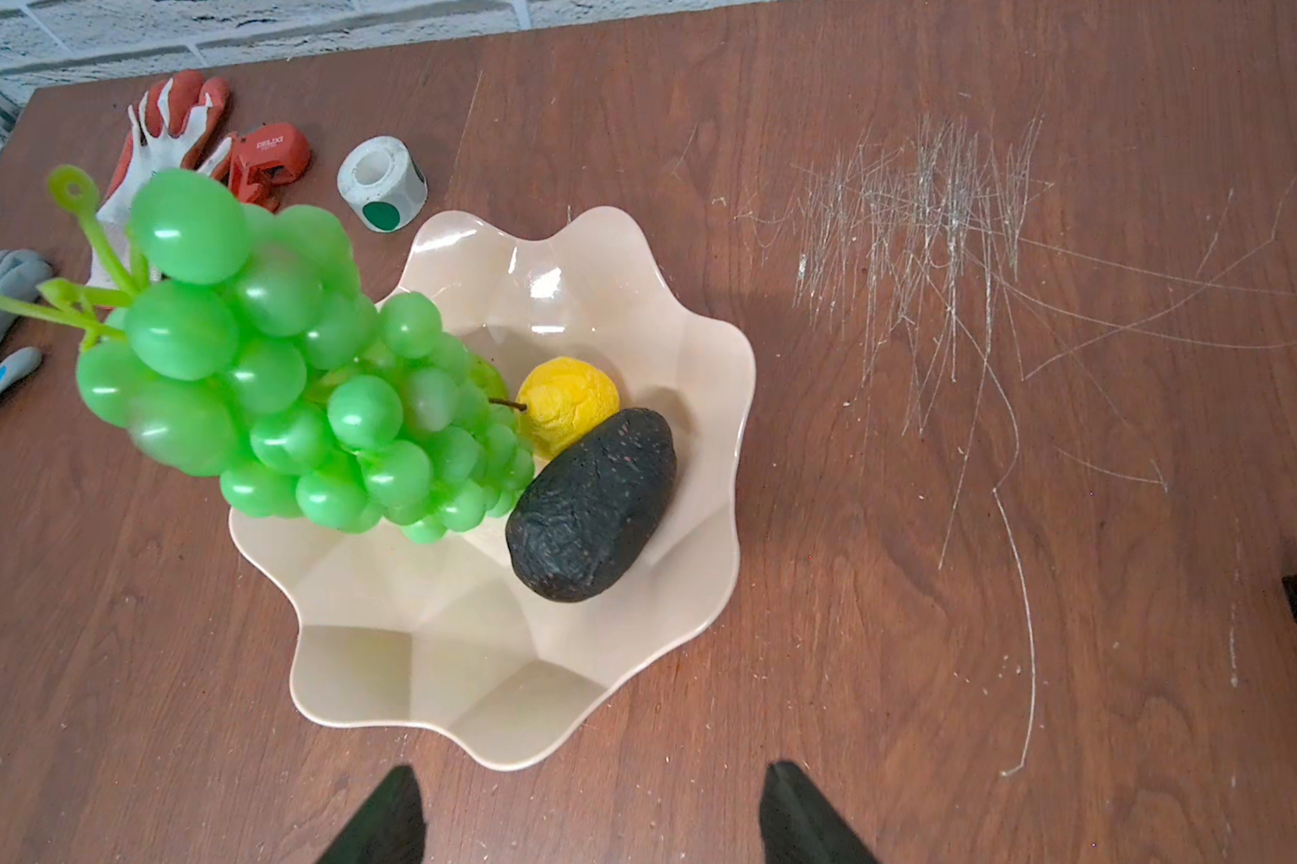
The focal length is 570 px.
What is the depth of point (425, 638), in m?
0.276
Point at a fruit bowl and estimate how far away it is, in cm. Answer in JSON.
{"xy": [429, 643], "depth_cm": 27.4}
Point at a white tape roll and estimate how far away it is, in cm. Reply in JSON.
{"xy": [379, 175], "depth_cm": 39.9}
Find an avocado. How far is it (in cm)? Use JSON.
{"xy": [592, 506], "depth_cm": 24.0}
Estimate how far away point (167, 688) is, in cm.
33.7
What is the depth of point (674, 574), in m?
0.243
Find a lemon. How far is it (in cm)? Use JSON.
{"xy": [570, 396], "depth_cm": 26.8}
